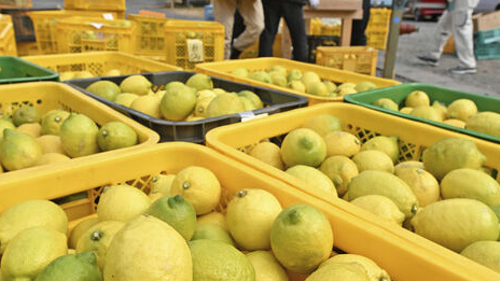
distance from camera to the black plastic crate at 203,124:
1162 millimetres
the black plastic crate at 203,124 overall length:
566 millimetres
